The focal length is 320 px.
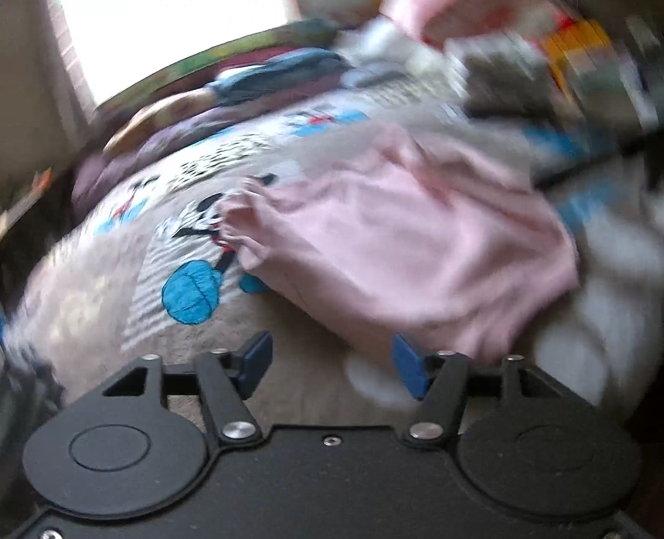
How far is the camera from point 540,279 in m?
0.218

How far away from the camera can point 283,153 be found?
0.628 metres

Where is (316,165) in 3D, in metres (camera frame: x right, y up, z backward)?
(-0.026, 0.177, -0.520)

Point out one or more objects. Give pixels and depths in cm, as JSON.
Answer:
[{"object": "pink sweater", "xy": [408, 245], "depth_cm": 28.7}, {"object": "cartoon-print blanket", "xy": [195, 262], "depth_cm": 37.7}]

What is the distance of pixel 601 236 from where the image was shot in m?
0.237

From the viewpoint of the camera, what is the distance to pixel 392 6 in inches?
39.59

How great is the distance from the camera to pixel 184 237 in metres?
0.449

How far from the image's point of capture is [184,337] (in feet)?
0.909

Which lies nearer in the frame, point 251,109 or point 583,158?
point 583,158

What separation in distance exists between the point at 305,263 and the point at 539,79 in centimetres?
58.4

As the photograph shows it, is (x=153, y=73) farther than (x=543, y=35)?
Yes

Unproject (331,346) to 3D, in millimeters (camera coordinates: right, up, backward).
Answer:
(0, -57, -233)

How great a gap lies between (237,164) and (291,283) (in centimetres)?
53.3

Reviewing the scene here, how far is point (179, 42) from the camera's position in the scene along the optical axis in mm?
1264

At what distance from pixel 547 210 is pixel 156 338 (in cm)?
42.4

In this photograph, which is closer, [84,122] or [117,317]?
[117,317]

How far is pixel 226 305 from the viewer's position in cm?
29.7

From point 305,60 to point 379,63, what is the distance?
1.061 ft
